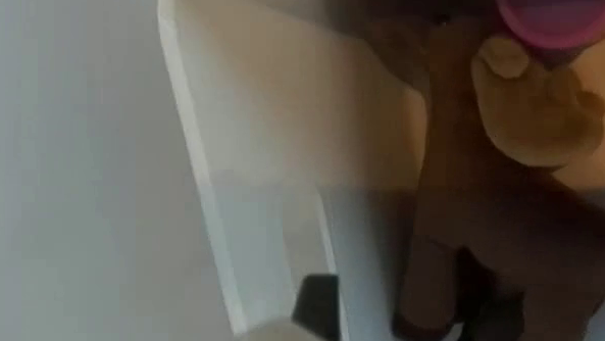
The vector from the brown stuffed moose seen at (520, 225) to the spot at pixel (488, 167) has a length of 3.0 centimeters.
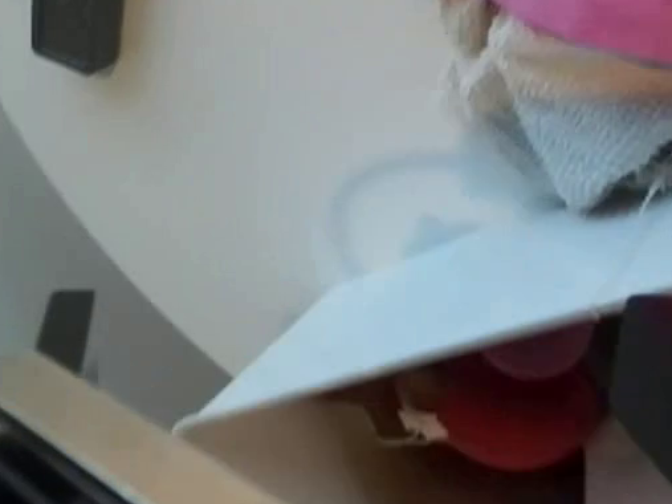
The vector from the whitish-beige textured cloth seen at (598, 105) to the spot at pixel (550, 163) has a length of 3.8 centimeters.
